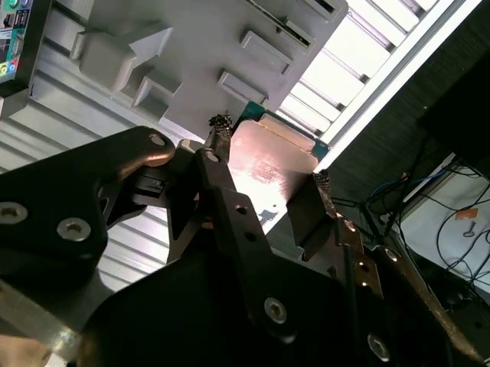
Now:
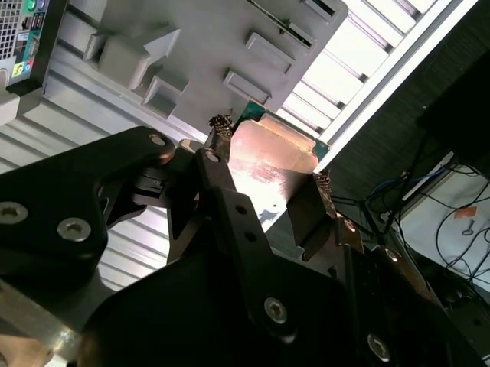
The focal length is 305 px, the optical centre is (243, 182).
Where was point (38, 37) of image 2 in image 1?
[22, 35]
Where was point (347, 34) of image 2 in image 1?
[348, 33]
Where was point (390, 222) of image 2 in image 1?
[391, 223]
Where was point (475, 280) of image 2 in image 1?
[476, 282]
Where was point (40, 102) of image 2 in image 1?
[27, 103]
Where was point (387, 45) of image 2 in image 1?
[389, 44]
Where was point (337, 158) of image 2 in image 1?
[337, 159]
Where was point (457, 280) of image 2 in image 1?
[458, 282]
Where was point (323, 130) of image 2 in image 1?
[322, 133]
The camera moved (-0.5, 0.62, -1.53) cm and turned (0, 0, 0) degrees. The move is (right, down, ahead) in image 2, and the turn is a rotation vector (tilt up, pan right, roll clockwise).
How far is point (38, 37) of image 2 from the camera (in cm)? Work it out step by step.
Match in image 1: (22, 35)
Lens distortion: small
With the camera's turn undone = (22, 35) rotated by (0, 0, 0) degrees = (22, 35)
Parallax in x = 22 − 38 = -16 px
Pixels from centre = 22 − 243 = -221 px
Depth = (focal length × move right − pixels from centre × move ahead) ÷ parallax = (305 × (-0.5) − (-221) × (-1.53)) ÷ (-16) = (-152.5 − 338.13) ÷ (-16) = -490.63 ÷ (-16) = 30.7 cm
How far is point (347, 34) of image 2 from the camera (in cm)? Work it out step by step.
Match in image 1: (348, 33)
Lens distortion: small
With the camera's turn undone = (348, 33) rotated by (0, 0, 0) degrees = (348, 33)
Parallax in x = 348 − 347 = 1 px, too small to triangulate
Depth ≈ 33.2 cm
